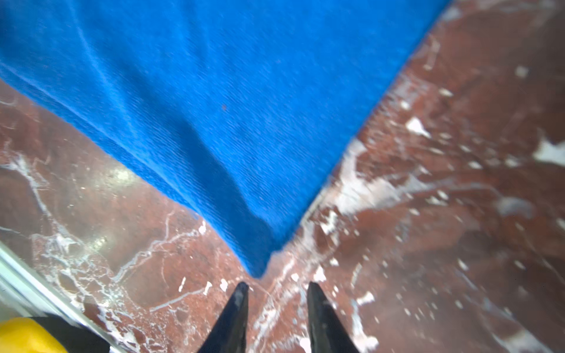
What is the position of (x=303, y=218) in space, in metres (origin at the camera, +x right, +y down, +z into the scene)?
(0.016, 0.021, 0.110)

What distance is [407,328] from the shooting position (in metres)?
0.112

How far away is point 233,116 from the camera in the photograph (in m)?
0.099

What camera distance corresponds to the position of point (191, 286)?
0.484ft

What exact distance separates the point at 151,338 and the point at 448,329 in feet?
0.734

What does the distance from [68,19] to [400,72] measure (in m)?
0.172

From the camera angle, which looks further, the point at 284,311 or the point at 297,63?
the point at 284,311

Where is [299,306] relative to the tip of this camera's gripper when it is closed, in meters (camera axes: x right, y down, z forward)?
(0.017, 0.026, 0.033)

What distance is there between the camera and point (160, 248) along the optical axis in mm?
145

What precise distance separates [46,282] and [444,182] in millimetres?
338

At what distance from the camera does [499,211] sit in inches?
3.41

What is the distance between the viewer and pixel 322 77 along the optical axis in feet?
0.282

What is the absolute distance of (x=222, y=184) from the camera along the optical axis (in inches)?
4.20

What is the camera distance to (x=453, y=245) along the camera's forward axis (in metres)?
0.095

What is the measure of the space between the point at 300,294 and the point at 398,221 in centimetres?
7.1

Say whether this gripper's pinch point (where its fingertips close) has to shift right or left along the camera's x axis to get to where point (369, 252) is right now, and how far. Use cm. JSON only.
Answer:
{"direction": "right", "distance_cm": 5.1}

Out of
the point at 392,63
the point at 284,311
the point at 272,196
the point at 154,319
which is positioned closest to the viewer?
the point at 392,63

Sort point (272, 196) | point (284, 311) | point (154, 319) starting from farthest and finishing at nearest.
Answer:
point (154, 319) > point (284, 311) > point (272, 196)

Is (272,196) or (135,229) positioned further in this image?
(135,229)

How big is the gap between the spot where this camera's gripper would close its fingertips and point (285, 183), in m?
0.049

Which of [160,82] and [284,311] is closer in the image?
[160,82]

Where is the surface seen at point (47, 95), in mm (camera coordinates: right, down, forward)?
(-142, -49, 125)

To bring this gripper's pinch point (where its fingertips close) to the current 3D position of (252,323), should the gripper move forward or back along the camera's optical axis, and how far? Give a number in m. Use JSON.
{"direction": "forward", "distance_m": 0.047}

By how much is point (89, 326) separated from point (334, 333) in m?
0.265

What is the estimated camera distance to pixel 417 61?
0.080 metres

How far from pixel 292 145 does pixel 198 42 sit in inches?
2.53

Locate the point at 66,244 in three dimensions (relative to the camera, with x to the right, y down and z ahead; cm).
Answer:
(-18.2, 5.4, 17.4)
